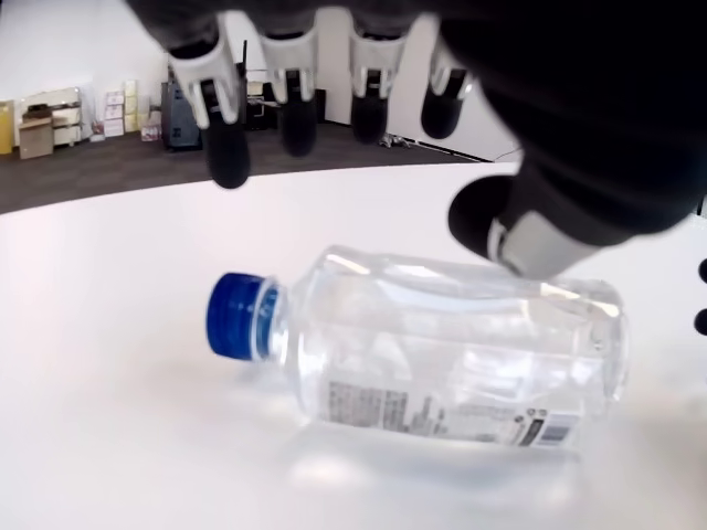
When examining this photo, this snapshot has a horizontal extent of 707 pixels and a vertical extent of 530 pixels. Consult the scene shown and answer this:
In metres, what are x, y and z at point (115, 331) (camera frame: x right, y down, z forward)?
(-0.111, 0.031, 0.196)

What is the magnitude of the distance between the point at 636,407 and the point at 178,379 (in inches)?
7.69

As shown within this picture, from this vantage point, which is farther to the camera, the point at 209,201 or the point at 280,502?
the point at 209,201

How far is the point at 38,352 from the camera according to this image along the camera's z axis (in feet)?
0.561

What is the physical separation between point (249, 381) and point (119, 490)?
72 millimetres

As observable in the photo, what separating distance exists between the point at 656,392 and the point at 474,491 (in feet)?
0.380

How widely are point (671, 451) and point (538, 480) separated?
0.223 feet

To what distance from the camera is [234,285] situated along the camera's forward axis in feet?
0.494

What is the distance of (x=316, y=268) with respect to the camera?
0.457 ft

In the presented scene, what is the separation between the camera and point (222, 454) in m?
0.137

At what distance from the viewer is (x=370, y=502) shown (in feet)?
0.407

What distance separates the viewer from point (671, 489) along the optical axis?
11.6 centimetres

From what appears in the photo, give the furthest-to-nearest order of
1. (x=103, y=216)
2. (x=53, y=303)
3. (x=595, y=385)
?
(x=103, y=216), (x=53, y=303), (x=595, y=385)

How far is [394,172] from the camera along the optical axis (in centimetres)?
54.7

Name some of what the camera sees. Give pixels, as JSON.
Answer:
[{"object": "water bottle", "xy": [442, 354]}]

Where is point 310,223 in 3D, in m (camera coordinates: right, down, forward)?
(-0.030, -0.033, 0.357)

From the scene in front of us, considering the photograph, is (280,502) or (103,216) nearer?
(280,502)

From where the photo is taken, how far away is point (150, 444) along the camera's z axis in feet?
0.446
